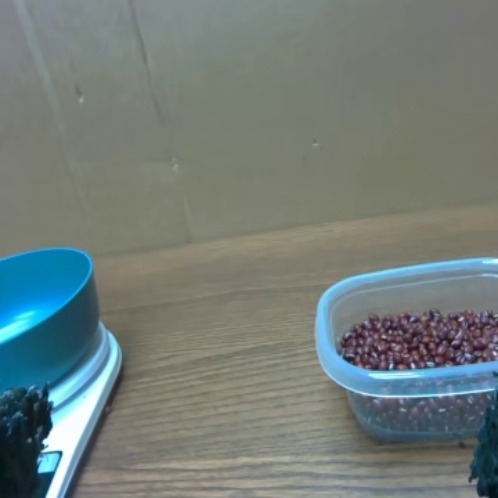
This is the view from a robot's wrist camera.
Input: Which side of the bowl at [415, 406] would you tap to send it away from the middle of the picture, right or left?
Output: left
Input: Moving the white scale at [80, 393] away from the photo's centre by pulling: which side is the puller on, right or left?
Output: left
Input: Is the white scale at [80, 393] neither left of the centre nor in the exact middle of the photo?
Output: no
